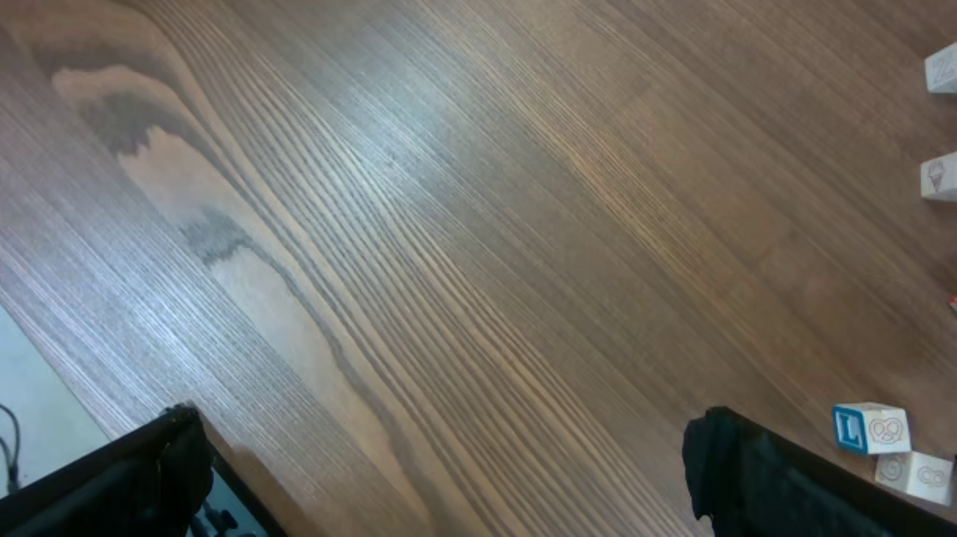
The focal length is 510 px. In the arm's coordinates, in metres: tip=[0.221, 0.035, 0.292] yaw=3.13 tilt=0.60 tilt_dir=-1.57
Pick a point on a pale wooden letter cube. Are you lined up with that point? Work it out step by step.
Pale wooden letter cube: pixel (913, 473)
Where the gripper would land if it went straight down: (455, 354)
Offset right in the picture ≈ 0.324 m
Offset up in the picture ≈ -0.078 m
Picture right, in the arm's axes = (cos(yaw), sin(yaw)) = (cos(3.13), sin(3.13)) = (-1.000, 0.012)
Picture up, in the arm's axes = (-sin(yaw), cos(yaw)) = (-0.012, -1.000)
Move = offset right · picture right + offset up · picture up = 0.324 · (-1.000, 0.012) + (-0.078) · (-0.012, -1.000) = (-0.323, 0.082) m
New position = tip + move = (0.221, 0.035) + (-0.323, 0.082) = (-0.102, 0.117) m
Length of the move = √((-0.323)² + 0.082²) = 0.333 m
Lined up (within 0.02 m)? 0.333 ≥ 0.02, so no
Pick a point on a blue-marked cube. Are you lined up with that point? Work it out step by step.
Blue-marked cube: pixel (871, 424)
Where the gripper would land if it went straight down: (455, 354)
Offset right in the picture ≈ 0.298 m
Offset up in the picture ≈ -0.046 m
Picture right, in the arm's axes = (cos(yaw), sin(yaw)) = (cos(3.13), sin(3.13)) = (-1.000, 0.012)
Picture up, in the arm's axes = (-sin(yaw), cos(yaw)) = (-0.012, -1.000)
Move = offset right · picture right + offset up · picture up = 0.298 · (-1.000, 0.012) + (-0.046) · (-0.012, -1.000) = (-0.297, 0.050) m
New position = tip + move = (0.221, 0.035) + (-0.297, 0.050) = (-0.076, 0.085) m
Length of the move = √((-0.297)² + 0.050²) = 0.301 m
Lined up (within 0.02 m)? 0.301 ≥ 0.02, so no
